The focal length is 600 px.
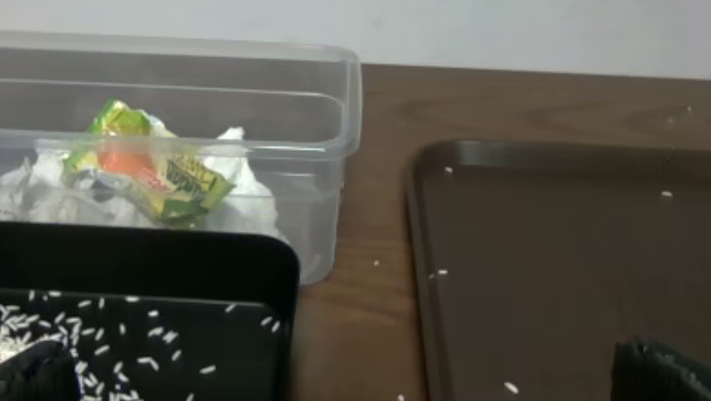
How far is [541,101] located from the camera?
555 mm

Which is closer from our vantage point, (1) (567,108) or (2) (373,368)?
(2) (373,368)

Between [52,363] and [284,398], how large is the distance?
18.6cm

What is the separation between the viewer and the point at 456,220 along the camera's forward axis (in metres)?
0.40

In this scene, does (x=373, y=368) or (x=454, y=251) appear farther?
(x=454, y=251)

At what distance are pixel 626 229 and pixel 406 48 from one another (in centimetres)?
29.6

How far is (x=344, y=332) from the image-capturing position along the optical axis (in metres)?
0.32

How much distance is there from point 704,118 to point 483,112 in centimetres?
20.7

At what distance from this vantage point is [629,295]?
34.6 cm

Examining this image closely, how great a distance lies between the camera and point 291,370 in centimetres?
29.6

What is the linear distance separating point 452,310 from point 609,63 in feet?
1.32

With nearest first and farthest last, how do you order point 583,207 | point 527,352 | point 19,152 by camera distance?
1. point 19,152
2. point 527,352
3. point 583,207

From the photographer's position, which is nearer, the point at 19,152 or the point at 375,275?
the point at 19,152

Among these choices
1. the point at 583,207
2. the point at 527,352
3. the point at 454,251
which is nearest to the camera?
the point at 527,352

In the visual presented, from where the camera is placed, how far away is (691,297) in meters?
0.35

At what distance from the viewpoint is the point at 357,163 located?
0.45 m

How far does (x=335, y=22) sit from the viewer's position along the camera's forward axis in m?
0.58

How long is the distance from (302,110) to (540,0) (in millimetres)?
308

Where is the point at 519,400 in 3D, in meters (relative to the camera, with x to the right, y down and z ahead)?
(0.077, 0.093, 0.286)

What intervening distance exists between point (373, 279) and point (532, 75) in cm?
34.8

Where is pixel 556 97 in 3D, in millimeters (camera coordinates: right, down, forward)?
(191, -98, 563)

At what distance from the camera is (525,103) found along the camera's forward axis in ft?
1.80

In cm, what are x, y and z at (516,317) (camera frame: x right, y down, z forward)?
(8.7, 6.3, 32.8)
